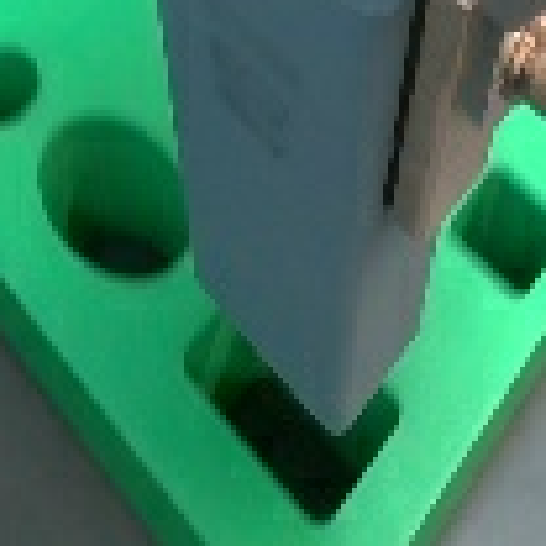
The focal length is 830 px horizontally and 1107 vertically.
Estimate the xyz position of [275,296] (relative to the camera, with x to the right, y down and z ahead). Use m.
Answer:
(0.000, 0.004, 0.170)

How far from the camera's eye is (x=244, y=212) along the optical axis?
161 mm

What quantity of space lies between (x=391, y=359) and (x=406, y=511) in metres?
0.039

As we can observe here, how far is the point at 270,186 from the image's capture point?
0.147 m

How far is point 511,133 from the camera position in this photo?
260 millimetres

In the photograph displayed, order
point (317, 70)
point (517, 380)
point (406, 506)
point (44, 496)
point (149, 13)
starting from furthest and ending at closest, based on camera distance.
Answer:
point (149, 13)
point (44, 496)
point (517, 380)
point (406, 506)
point (317, 70)

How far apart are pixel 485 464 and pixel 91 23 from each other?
171 mm

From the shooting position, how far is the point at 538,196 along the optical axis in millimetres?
251

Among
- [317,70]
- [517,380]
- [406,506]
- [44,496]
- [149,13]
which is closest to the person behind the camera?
[317,70]

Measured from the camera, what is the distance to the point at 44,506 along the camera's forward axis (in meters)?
0.257

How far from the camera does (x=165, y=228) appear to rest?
0.934 ft

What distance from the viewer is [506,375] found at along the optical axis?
225 mm

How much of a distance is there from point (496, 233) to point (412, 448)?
7.9cm

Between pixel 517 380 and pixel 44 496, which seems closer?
pixel 517 380

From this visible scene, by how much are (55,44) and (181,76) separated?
0.457 ft

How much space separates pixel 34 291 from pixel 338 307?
11.4cm

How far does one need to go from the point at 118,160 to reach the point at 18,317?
53 mm

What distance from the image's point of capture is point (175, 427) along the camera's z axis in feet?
0.711

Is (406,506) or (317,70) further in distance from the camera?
(406,506)

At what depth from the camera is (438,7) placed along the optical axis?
0.107 meters

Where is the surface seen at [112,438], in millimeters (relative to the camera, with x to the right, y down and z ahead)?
(-44, 34, 226)

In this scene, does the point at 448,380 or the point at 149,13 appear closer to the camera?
the point at 448,380

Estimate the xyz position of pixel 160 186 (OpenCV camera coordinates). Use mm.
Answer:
(-37, -22, 270)
